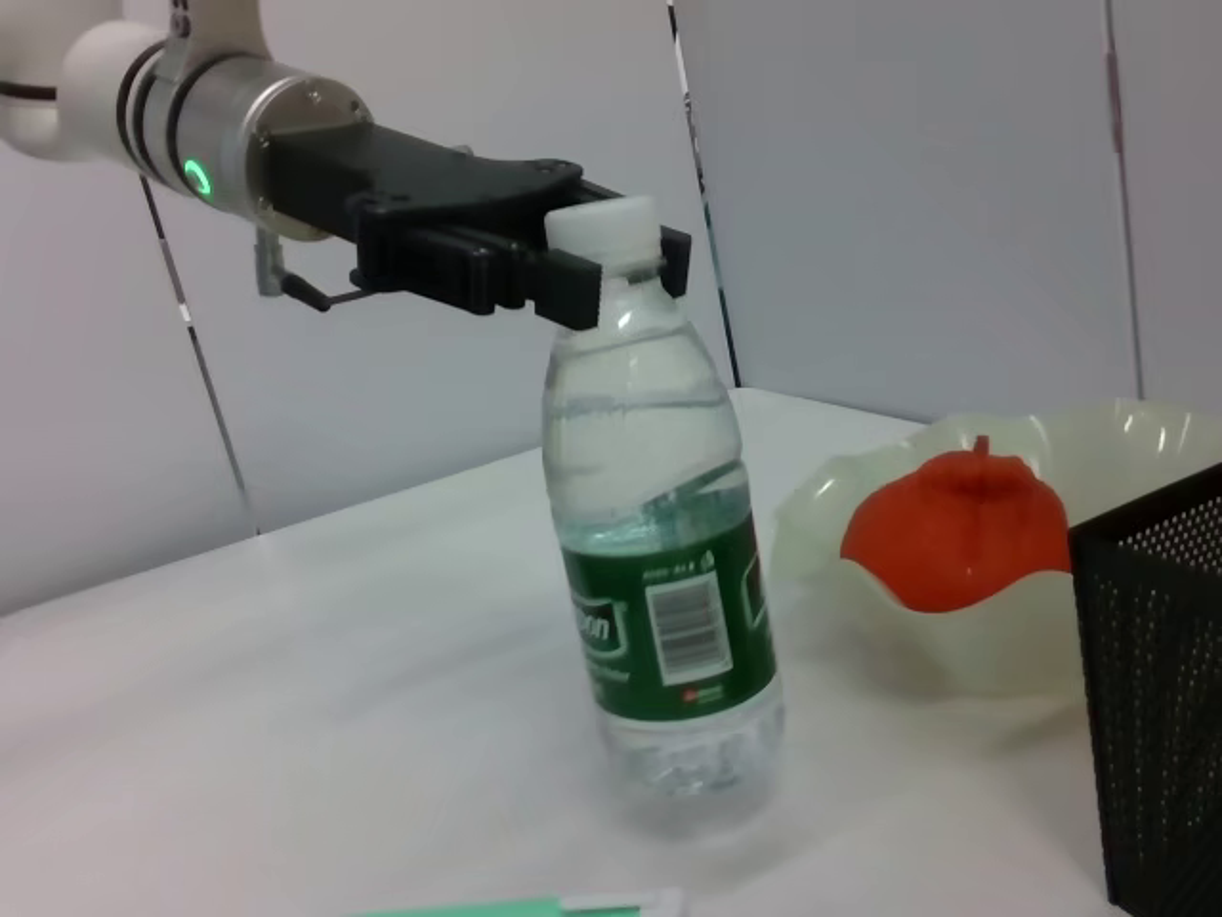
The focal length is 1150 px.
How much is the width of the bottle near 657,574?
6.0 centimetres
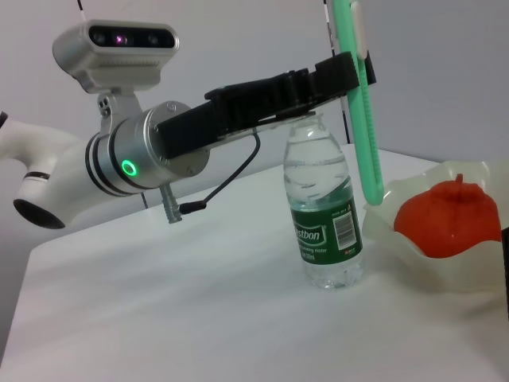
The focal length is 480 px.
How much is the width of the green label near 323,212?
5.6 centimetres
